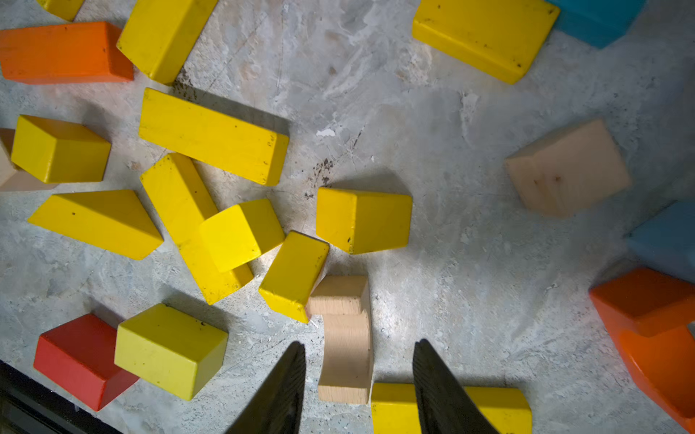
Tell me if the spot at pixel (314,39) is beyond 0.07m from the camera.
Yes
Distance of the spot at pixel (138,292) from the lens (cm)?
18.6cm
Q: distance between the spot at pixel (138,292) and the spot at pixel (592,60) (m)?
0.318m
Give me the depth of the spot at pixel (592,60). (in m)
0.123m
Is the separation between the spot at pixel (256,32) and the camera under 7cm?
No
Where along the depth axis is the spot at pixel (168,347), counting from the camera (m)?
0.153m
